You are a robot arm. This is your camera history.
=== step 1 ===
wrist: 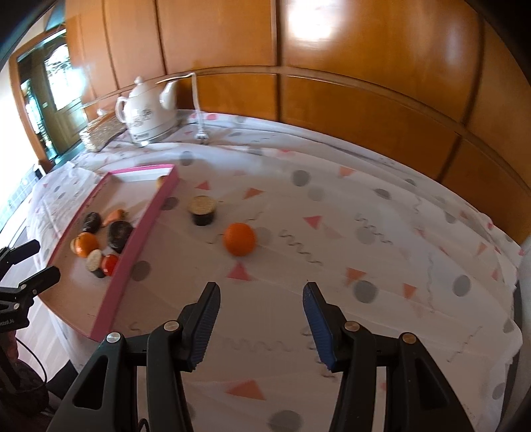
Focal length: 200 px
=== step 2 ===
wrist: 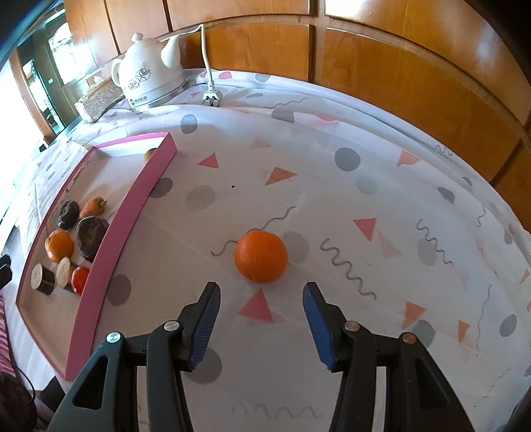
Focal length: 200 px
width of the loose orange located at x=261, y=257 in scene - 3.9 centimetres
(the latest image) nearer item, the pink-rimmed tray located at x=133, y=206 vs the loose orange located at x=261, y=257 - the loose orange
